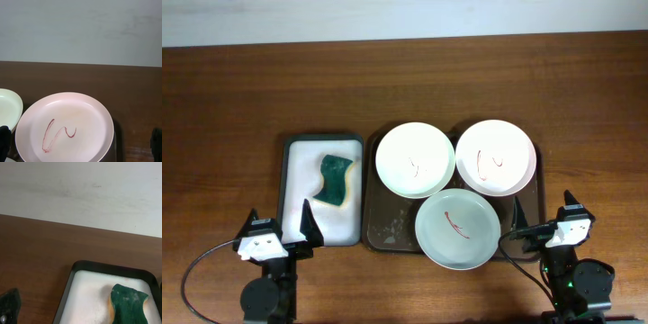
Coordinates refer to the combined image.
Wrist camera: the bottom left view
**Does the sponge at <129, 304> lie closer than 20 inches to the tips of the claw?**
Yes.

